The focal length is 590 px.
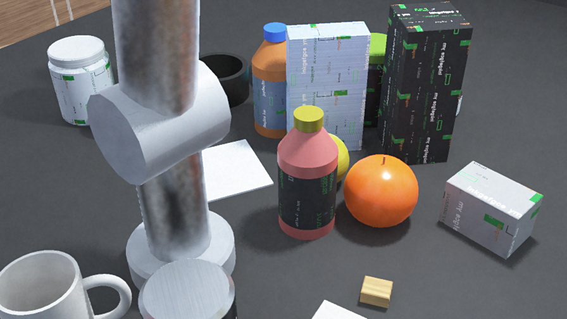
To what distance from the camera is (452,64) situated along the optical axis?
66.8 centimetres

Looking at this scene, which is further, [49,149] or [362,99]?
[49,149]

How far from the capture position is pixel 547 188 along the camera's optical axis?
71.1 centimetres

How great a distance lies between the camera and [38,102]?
0.885 m

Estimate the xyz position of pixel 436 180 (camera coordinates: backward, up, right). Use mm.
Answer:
(-726, -26, 189)

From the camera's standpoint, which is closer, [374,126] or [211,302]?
[211,302]

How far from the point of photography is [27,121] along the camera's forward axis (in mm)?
843

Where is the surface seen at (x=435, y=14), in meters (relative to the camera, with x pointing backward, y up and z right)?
(-0.670, 0.166, 0.174)

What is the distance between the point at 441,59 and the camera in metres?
0.662

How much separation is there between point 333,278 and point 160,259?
0.577ft

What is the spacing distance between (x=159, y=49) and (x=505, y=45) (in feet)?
2.533

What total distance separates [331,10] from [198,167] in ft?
2.334

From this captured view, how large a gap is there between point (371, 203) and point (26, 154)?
0.467m

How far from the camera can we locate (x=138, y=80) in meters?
0.444

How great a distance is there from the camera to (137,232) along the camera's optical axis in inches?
23.93

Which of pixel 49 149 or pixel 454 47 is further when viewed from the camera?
pixel 49 149

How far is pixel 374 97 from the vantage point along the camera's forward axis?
0.784 meters
